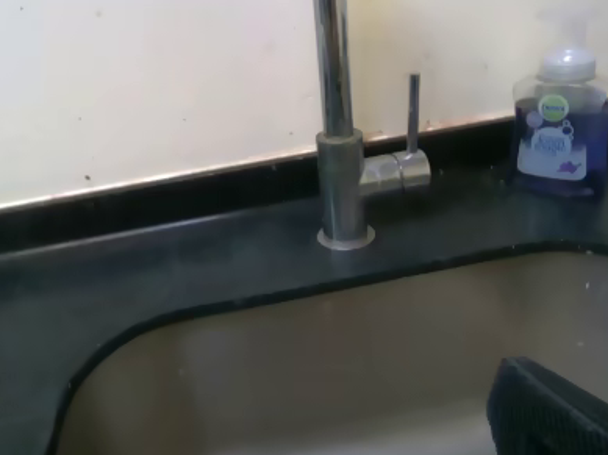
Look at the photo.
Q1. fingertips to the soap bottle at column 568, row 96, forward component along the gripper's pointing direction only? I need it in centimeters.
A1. 31.9

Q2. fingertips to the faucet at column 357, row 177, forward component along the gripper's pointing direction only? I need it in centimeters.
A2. 26.0

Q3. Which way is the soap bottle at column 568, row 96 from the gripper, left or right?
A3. right

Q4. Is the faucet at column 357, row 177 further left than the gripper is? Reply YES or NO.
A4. NO

